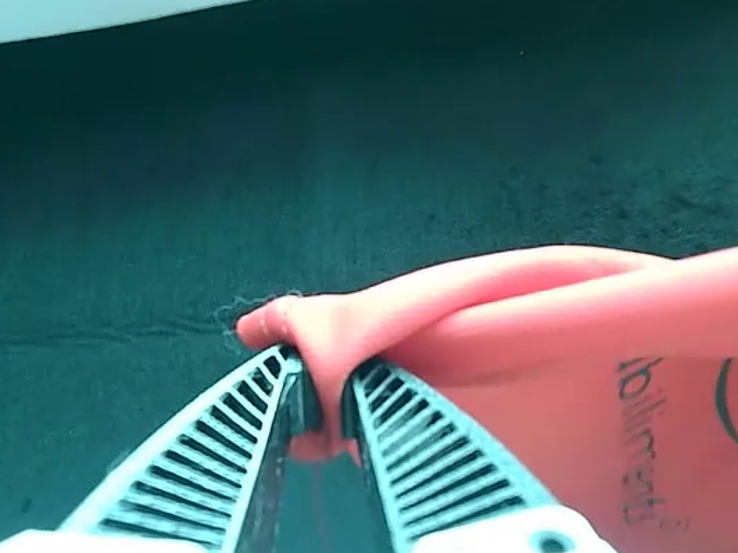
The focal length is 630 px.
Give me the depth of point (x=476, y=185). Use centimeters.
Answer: Estimated at 44.4 centimetres.
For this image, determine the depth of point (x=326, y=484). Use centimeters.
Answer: Looks like 36.6 centimetres.
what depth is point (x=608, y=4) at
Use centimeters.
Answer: The depth is 47.5 centimetres.
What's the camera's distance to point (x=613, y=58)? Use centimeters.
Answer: Maybe 46.6 centimetres.
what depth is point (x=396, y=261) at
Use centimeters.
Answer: Roughly 42.5 centimetres.
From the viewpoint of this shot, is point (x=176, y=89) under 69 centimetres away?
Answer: Yes
